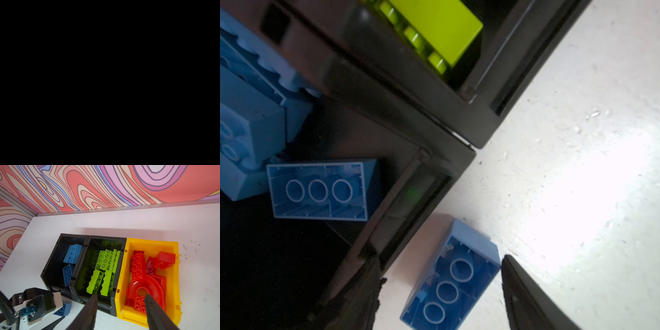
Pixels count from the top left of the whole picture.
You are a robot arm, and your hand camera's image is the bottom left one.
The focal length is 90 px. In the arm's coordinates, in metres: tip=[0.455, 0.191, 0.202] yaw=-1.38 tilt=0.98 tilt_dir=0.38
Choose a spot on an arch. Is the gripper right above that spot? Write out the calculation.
Arch: pixel (135, 283)
Going straight down, the gripper lands at: (136, 299)
Gap right in the image ≈ 0.001 m
Gap up in the image ≈ 0.032 m
Image right, in the arm's axes = (cos(yaw), sin(yaw)) = (cos(-1.38), sin(-1.38)) = (0.190, -0.982)
Image up, in the arm's axes = (-sin(yaw), cos(yaw)) = (0.982, 0.190)
Move = gap right × image right + gap up × image up = 0.001 × (0.190, -0.982) + 0.032 × (0.982, 0.190) = (0.032, 0.005) m
New position = tip + move = (0.455, 0.191) + (0.032, 0.005) = (0.487, 0.196) m
Distance to move = √(0.032² + 0.005²) = 0.032 m
Lined up (within 0.02 m)? 0.032 ≥ 0.02, so no
